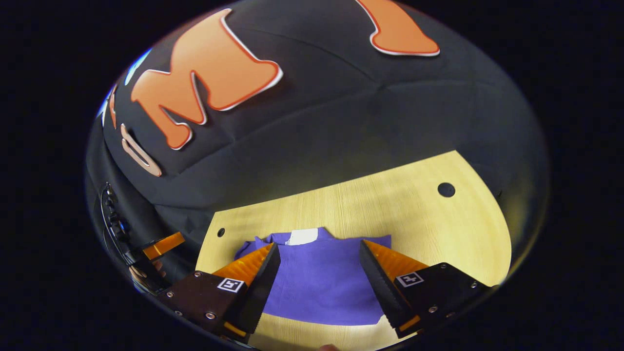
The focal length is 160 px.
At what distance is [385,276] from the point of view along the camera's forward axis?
2.98 inches

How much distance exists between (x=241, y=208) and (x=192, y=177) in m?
0.274

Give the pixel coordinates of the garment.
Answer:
(322, 282)

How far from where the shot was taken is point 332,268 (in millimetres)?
297

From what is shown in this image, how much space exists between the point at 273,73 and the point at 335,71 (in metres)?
0.102

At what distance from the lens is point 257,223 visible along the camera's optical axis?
52.3 centimetres

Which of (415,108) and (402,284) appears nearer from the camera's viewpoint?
(402,284)

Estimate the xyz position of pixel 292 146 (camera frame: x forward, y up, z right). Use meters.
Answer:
(0.351, 0.090, -0.047)

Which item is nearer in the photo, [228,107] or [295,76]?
[295,76]

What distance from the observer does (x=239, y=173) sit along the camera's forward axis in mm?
428

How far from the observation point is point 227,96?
22.0cm

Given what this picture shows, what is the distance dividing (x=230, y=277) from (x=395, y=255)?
0.413 feet

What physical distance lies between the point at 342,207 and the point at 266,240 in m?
0.248

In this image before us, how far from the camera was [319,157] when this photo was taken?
390mm

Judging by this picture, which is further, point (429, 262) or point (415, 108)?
point (415, 108)

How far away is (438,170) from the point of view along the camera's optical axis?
35.9 centimetres

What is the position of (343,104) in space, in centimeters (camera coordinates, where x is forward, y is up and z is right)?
(26.0, 16.3, 5.7)

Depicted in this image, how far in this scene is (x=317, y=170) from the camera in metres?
0.438
